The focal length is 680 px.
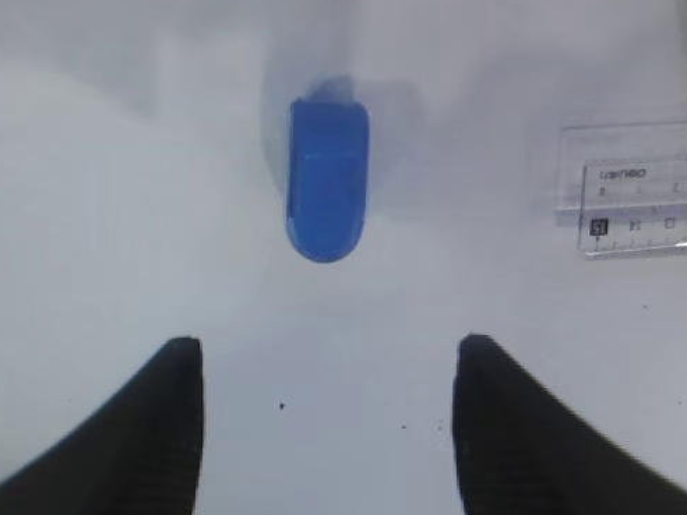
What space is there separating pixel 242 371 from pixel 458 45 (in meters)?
0.12

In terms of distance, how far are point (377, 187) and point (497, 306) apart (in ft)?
0.18

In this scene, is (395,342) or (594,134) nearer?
(594,134)

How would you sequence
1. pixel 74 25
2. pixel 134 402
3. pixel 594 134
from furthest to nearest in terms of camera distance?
pixel 594 134, pixel 74 25, pixel 134 402

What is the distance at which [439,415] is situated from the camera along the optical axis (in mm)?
230

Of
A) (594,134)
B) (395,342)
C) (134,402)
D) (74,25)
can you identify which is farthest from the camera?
(395,342)

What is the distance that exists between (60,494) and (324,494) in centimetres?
17.6

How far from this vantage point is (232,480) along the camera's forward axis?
23.4 cm

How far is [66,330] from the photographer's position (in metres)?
0.21

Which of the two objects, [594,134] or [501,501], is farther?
[594,134]

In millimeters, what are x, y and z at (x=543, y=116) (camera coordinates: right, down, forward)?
(56, -40, 193)

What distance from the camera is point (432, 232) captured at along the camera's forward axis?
204 millimetres

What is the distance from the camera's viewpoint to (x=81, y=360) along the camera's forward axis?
21.1 centimetres

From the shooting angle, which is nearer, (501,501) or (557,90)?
(501,501)

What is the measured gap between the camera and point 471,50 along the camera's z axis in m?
0.18

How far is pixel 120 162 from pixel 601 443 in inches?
5.71

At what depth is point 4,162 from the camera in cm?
18.5

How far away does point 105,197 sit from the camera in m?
0.19

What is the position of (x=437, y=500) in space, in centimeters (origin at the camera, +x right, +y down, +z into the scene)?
(3.2, 8.2, 24.4)

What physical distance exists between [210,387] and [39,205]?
0.08m

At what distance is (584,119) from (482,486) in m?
0.12

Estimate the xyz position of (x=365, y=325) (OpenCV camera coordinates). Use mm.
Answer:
(7, 21, 215)

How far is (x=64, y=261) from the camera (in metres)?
0.20
